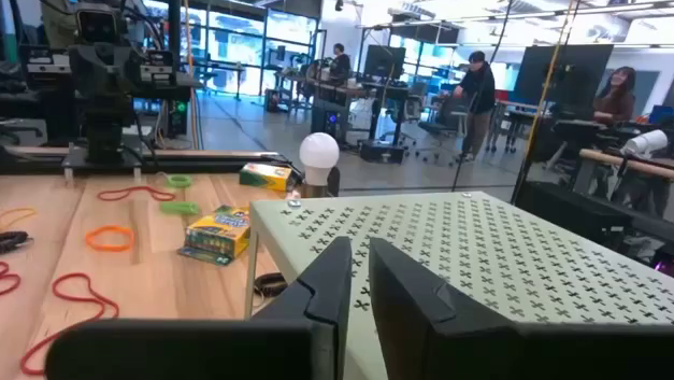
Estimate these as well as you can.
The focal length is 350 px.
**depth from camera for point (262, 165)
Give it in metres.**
0.754

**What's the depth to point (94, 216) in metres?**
0.486

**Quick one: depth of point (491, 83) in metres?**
3.393

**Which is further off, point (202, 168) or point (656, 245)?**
point (656, 245)

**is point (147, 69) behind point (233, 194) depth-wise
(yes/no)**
no

